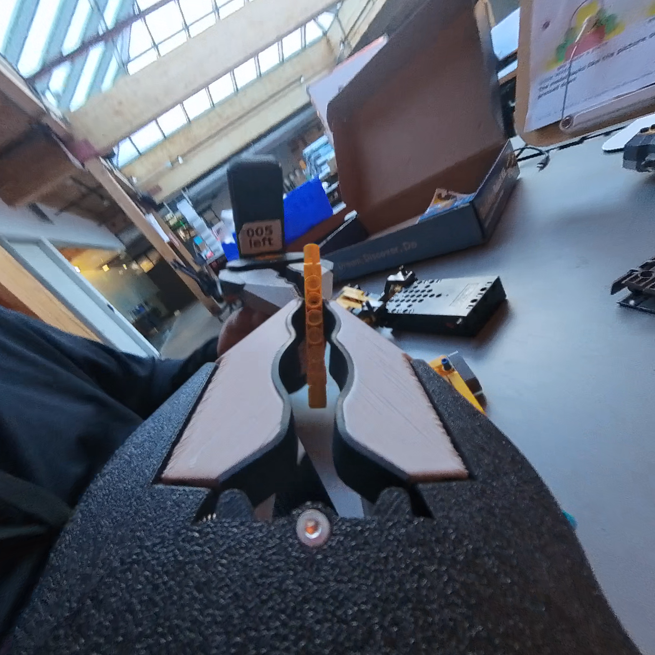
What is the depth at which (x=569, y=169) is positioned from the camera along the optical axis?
1.438 feet

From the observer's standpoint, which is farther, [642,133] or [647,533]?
[642,133]

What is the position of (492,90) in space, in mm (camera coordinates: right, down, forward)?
(237, -343, 462)

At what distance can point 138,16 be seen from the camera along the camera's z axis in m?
3.807

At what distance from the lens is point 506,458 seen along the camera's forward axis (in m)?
0.069

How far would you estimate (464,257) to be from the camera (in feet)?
1.300

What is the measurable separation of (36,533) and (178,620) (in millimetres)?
245

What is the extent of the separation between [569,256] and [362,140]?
557mm

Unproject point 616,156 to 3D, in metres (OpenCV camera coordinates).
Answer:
(0.346, -0.206, 0.392)

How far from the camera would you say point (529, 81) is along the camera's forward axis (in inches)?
15.26

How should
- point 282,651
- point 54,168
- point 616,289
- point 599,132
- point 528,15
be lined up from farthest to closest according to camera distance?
1. point 54,168
2. point 599,132
3. point 528,15
4. point 616,289
5. point 282,651

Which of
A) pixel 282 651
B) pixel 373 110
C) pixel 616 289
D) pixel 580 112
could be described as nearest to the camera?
pixel 282 651

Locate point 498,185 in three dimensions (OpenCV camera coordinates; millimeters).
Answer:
(228, -192, 430)

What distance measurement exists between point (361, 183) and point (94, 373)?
62.9 centimetres

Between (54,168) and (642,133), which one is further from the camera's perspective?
(54,168)

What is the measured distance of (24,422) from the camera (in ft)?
0.774

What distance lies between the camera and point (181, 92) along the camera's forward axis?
4.302m

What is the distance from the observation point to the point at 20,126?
3.599m

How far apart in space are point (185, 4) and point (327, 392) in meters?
6.726

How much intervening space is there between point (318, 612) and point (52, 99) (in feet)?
20.399

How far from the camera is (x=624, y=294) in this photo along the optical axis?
224mm

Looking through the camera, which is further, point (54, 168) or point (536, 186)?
point (54, 168)

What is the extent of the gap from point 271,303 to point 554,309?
8.61 inches
